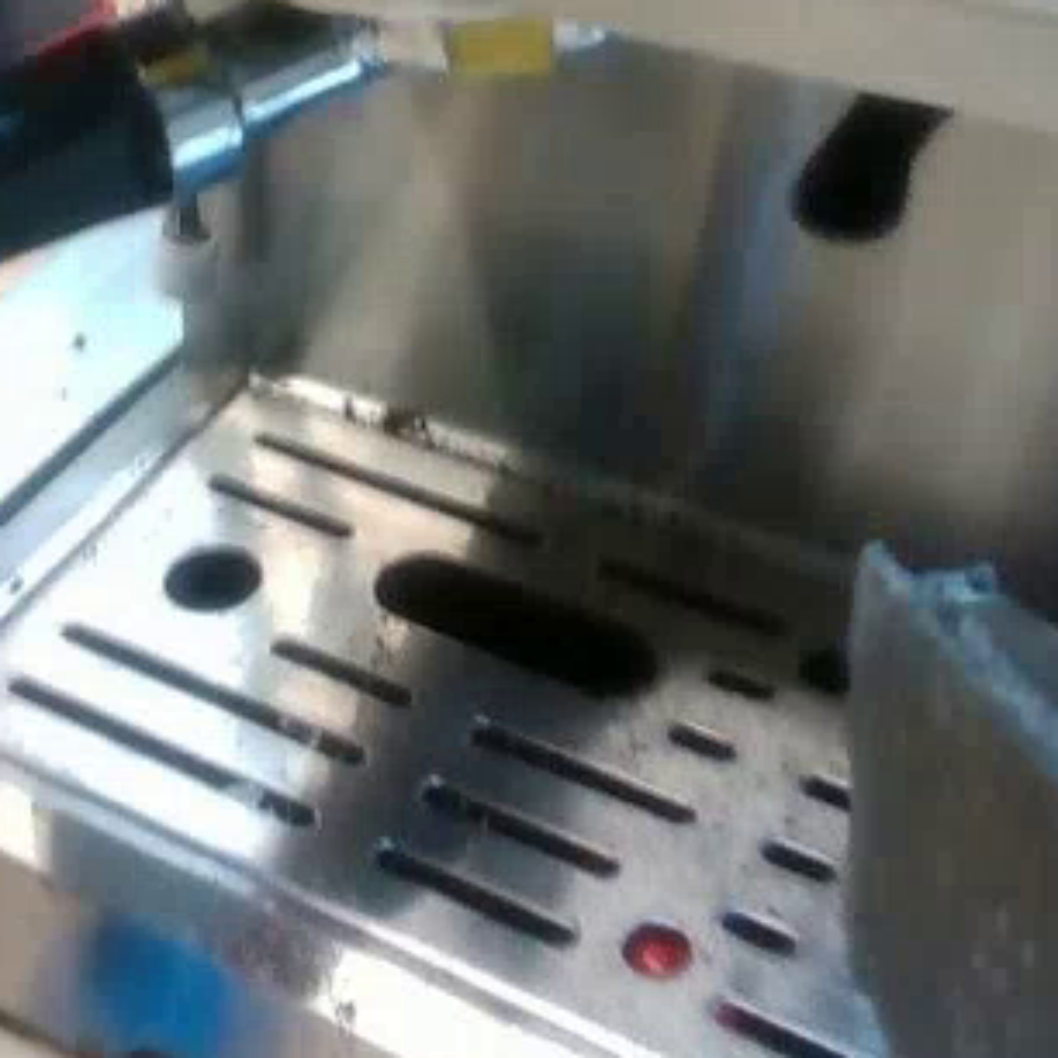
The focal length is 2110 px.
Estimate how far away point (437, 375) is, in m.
0.427
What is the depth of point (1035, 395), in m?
0.355
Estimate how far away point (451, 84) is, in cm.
38.4
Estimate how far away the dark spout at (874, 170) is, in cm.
27.4
